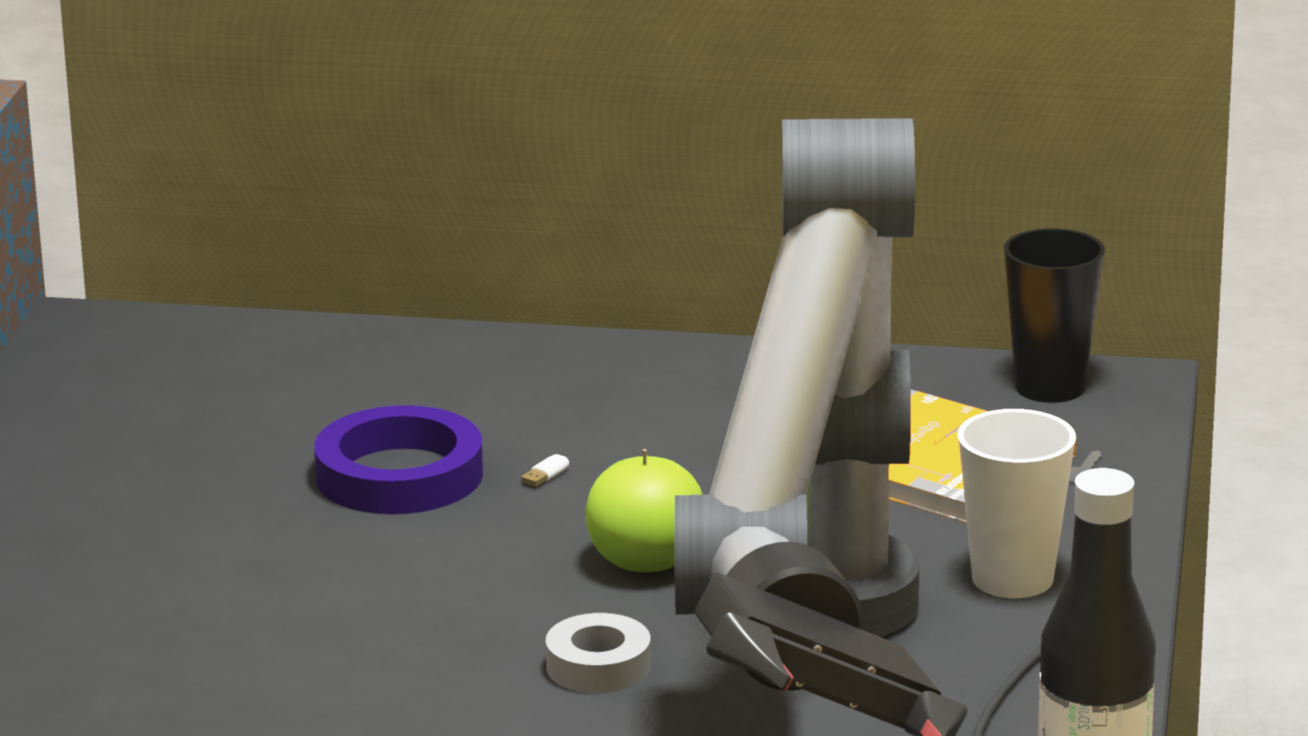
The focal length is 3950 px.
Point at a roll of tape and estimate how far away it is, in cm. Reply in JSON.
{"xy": [598, 653], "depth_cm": 230.7}
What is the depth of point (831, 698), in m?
2.080
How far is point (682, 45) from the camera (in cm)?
282.6
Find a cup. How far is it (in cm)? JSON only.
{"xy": [1052, 310], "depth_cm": 260.1}
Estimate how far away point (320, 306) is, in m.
2.965
